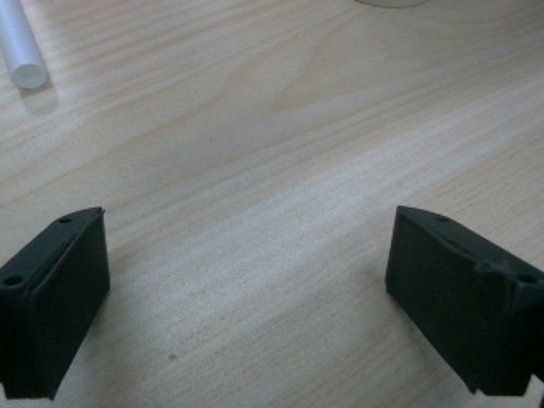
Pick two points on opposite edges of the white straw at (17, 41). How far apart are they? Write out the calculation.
Actual size: about 1.2 cm
Edge pixels: (2, 47), (32, 37)
Size in pixels = sqrt((32 - 2)^2 + (47 - 37)^2) = 32 px
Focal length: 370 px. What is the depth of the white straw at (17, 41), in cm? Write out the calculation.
Depth = focal length * actual size / size in pixels = 370 * 1.2 / 32 = 13.9 cm
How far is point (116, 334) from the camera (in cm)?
9.6
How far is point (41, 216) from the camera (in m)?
0.112
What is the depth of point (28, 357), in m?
0.061
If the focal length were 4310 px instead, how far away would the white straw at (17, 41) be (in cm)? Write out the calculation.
Depth = focal length * actual size / size in pixels = 4310 * 1.2 / 32 = 161.6 cm
